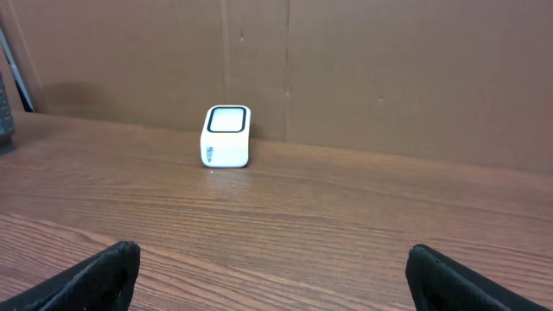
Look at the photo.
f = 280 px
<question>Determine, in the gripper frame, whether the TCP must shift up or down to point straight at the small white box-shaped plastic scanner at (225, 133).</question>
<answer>down</answer>
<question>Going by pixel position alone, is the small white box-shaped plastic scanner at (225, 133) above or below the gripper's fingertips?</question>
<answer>above</answer>
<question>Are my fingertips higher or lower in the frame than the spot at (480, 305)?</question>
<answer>higher</answer>
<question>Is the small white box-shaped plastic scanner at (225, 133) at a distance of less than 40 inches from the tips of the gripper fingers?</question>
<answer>yes</answer>
